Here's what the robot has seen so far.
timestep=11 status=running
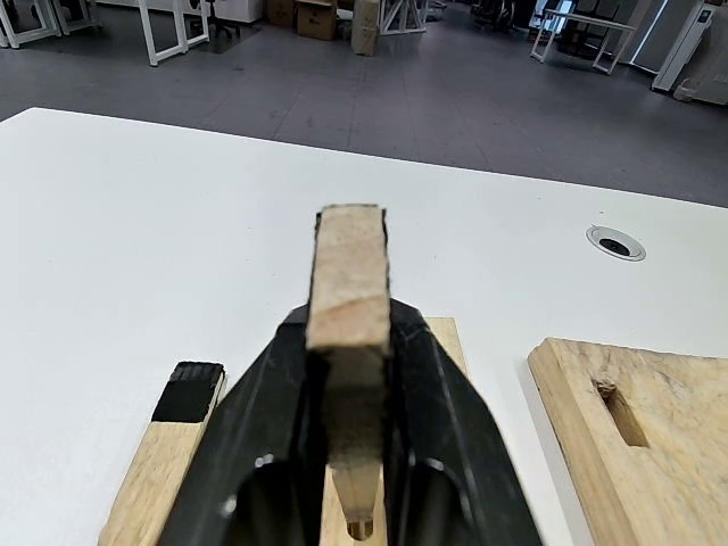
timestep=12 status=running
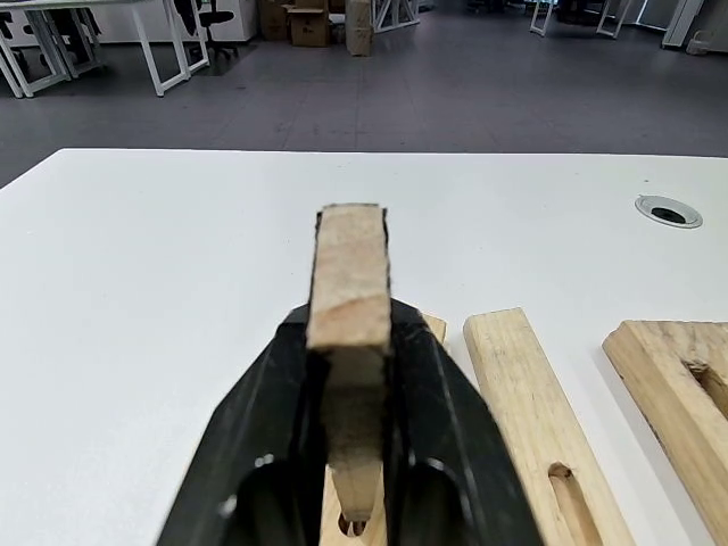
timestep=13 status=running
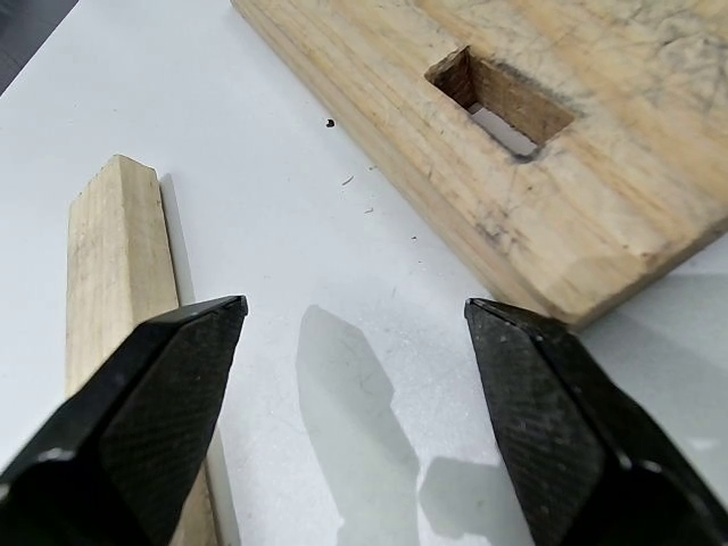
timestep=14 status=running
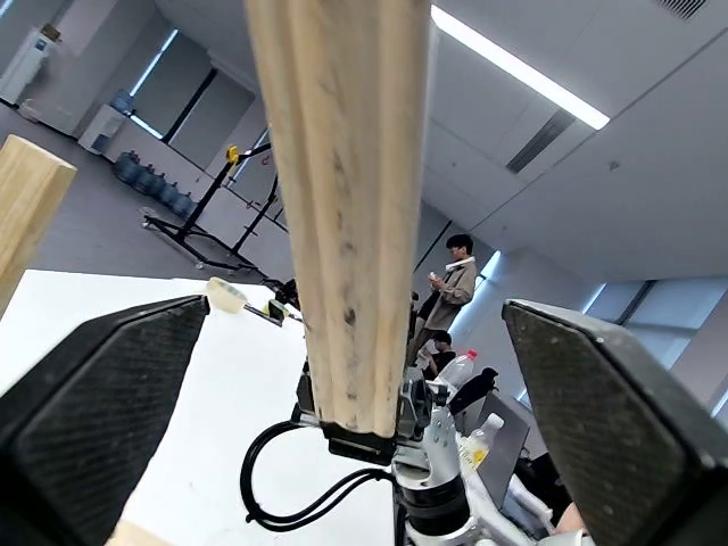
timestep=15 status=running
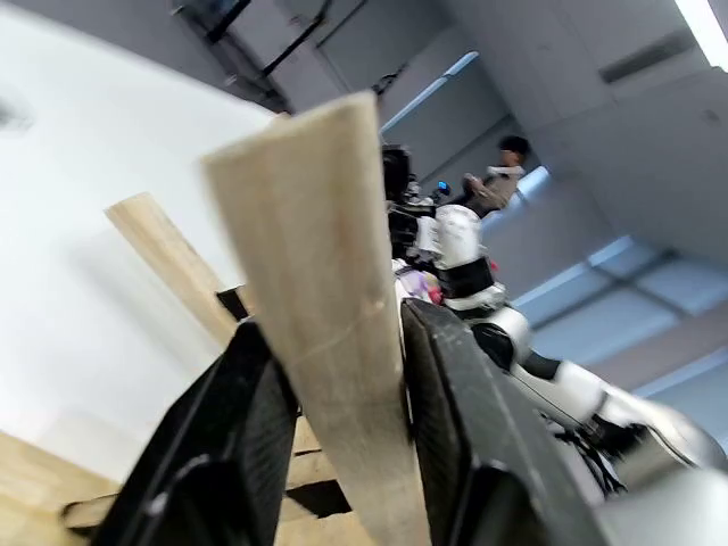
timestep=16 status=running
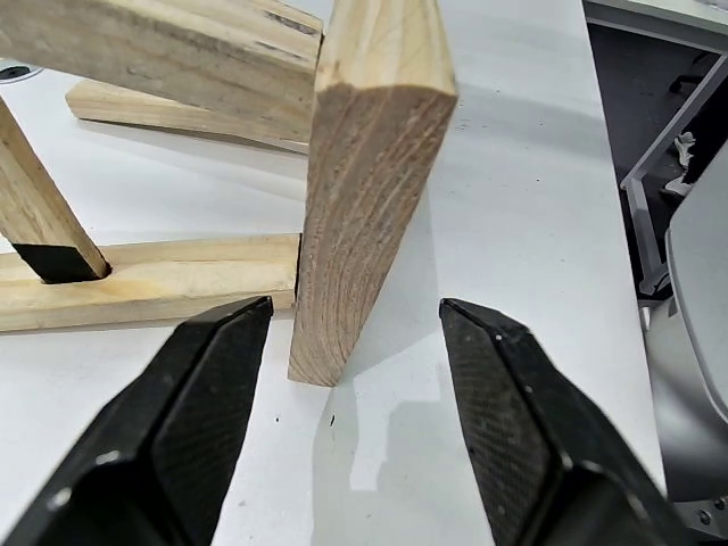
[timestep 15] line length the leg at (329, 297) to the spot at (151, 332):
9.5 inches.
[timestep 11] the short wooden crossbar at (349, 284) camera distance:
2.5 inches.
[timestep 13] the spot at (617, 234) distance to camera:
2.7 inches.
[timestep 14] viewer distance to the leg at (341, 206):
3.6 inches.
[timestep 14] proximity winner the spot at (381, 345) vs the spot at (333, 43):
The spot at (333, 43).
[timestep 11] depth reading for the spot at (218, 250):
10.9 inches.
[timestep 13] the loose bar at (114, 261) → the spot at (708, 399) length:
6.8 inches.
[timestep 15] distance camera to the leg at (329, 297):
2.4 inches.
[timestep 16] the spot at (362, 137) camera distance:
2.5 inches.
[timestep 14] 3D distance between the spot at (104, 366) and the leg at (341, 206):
2.4 inches.
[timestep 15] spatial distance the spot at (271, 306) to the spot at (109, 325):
8.8 inches.
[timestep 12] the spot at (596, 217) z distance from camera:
12.5 inches.
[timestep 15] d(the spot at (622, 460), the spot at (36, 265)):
20.1 inches.
